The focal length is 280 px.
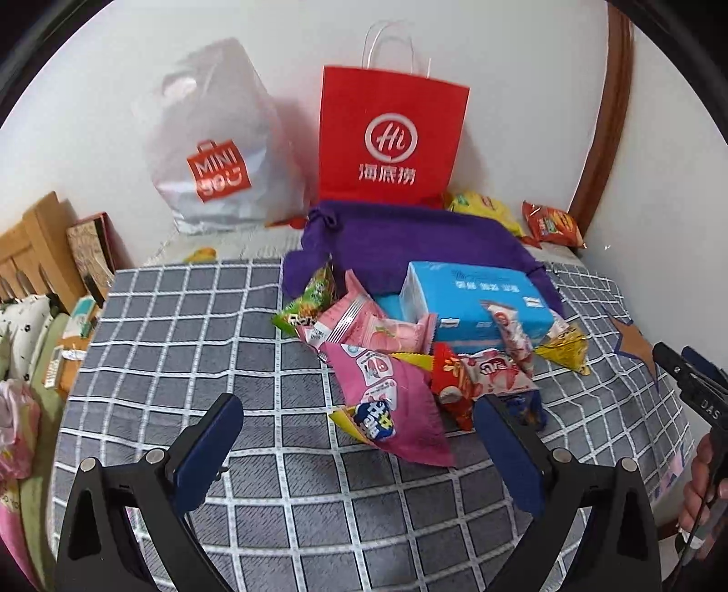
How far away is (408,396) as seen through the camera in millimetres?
164

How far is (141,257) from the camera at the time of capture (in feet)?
1.899

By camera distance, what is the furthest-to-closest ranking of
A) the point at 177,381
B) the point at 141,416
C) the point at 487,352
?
the point at 487,352, the point at 177,381, the point at 141,416

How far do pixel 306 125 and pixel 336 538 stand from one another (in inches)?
23.12

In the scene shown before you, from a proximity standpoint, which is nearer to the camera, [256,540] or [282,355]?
[256,540]

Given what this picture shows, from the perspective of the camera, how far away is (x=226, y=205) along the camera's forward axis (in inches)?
15.10

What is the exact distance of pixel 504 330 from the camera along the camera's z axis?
0.227 m

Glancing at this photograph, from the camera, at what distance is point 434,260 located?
39.3cm

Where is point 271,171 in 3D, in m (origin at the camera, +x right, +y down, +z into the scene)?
(-0.133, -0.220, 0.370)

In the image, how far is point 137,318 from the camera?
0.851 ft

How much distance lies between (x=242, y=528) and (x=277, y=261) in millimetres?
300

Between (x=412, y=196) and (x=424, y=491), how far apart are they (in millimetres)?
439

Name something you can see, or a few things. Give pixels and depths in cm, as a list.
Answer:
- large crinkly magenta pouch (391, 405): 16.2 cm
- grey checked blanket (282, 482): 16.8 cm

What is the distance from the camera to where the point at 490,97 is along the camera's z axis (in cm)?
39.5

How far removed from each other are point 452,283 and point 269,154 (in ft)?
1.030

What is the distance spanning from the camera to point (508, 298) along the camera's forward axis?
258 millimetres

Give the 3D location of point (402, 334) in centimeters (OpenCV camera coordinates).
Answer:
(3.5, 1.5, 22.4)

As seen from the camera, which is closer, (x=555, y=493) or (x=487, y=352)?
(x=555, y=493)
